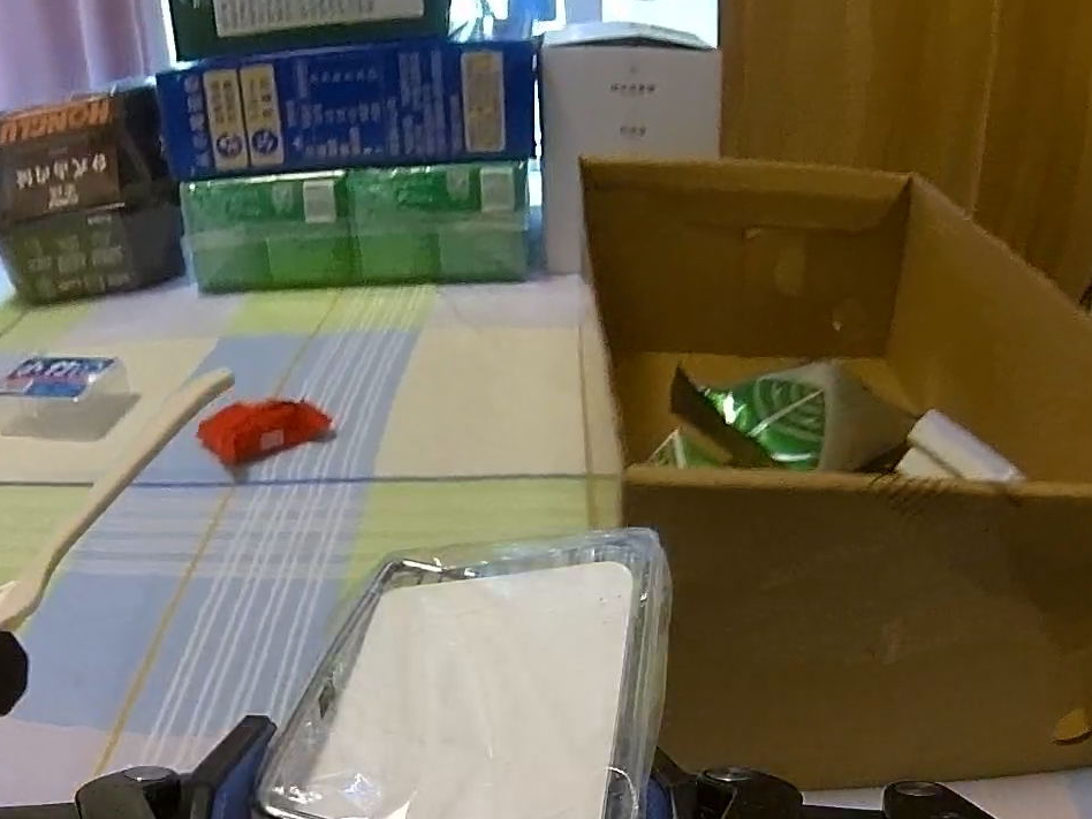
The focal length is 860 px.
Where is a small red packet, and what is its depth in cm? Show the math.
Location: (249, 431)
Edge pixels: (204, 444), (315, 408)
Span in pixels = sqrt((315 - 204)**2 + (444 - 408)**2) = 117 px
Actual span ~ 6.4 cm
Depth = focal length * actual span / span in pixels = 860 * 6.4 / 117 = 47.0 cm
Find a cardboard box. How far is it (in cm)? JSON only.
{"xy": [434, 98], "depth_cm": 54.2}
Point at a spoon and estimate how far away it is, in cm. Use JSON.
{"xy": [12, 603], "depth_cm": 18.8}
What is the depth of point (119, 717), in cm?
31.7
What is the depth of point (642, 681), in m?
0.117
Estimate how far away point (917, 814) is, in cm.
7.8
